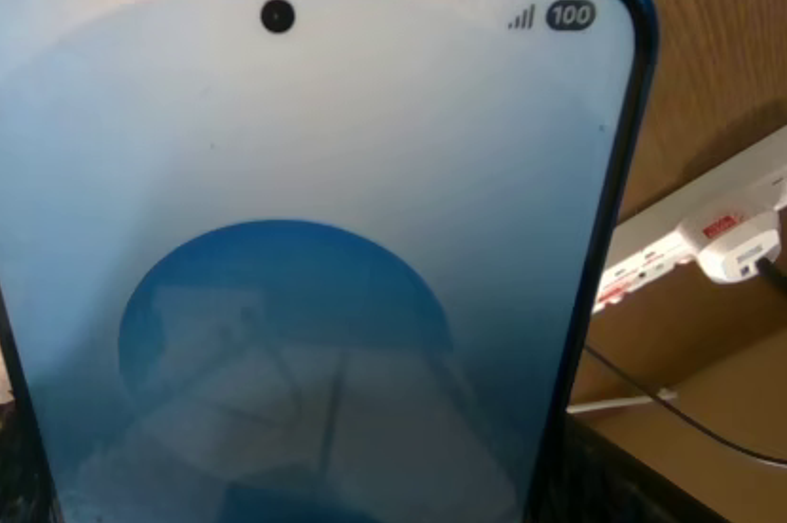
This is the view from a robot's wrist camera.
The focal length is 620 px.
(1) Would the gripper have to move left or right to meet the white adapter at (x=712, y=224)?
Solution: Right
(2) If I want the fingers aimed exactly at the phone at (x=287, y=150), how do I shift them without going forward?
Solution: 0.1cm left and 5.0cm up
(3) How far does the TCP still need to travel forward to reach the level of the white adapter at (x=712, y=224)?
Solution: Around 27.4cm
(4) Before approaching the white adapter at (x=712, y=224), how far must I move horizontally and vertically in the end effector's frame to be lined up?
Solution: 25.7cm right and 9.6cm down
